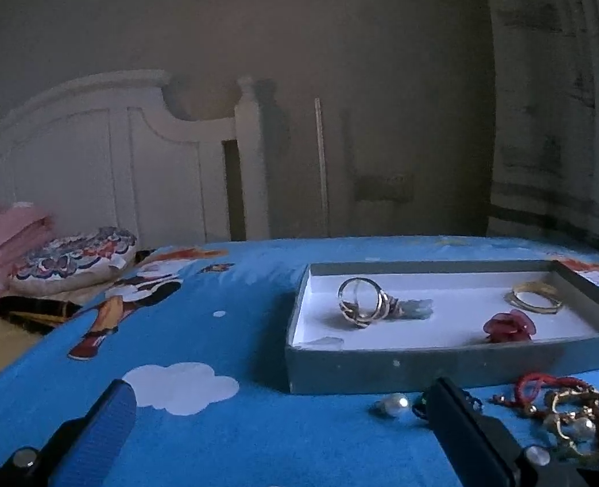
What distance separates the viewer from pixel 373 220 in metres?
1.069

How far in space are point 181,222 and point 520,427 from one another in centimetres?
107.8

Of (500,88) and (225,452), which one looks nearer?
(225,452)

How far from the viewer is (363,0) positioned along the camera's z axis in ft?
3.032

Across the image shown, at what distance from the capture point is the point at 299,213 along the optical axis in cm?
107.5

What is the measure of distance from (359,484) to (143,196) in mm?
1119

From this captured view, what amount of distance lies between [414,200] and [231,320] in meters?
0.863

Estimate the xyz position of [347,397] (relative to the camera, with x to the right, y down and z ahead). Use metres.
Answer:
(0.030, 0.093, 0.200)

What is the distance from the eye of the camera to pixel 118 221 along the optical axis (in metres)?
1.099

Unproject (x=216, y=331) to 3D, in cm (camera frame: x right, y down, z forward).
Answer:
(-7.2, 7.6, 29.6)

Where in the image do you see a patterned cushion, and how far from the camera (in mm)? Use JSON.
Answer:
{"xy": [75, 259], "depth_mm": 701}

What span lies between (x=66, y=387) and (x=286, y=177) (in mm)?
913

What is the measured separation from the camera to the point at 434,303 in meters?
0.320

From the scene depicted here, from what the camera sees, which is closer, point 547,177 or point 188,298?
point 188,298

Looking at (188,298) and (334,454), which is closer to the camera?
(334,454)

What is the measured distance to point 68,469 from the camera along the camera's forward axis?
0.179 ft

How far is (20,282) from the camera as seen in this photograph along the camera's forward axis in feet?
2.101

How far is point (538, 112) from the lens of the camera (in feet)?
2.164

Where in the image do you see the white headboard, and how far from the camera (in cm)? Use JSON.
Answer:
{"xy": [122, 158], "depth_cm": 105.3}
